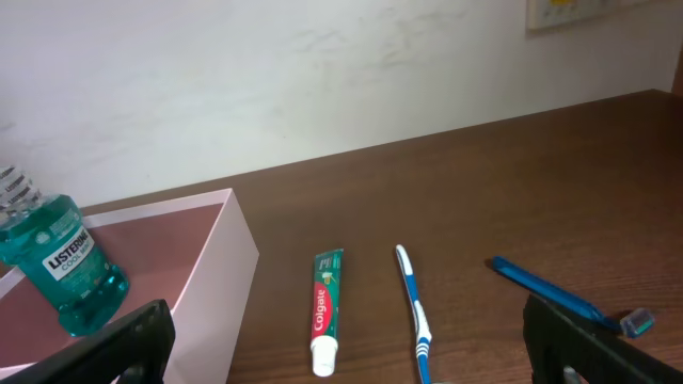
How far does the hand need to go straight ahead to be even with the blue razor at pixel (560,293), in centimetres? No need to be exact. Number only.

14

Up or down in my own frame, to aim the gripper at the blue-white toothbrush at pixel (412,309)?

down

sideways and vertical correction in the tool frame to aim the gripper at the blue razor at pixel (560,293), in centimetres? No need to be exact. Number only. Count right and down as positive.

[18, 12]

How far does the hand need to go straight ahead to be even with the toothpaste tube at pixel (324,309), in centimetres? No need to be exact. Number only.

15

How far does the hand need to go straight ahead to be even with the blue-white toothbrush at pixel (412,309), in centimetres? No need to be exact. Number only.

16

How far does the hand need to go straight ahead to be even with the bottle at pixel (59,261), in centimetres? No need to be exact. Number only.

19

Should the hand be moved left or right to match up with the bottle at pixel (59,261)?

left

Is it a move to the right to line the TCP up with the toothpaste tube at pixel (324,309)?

No.

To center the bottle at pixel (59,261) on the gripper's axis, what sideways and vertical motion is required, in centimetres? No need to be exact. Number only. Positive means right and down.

[-26, 12]

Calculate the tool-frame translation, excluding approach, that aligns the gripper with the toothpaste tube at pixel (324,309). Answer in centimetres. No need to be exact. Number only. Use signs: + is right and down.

[-1, 14]

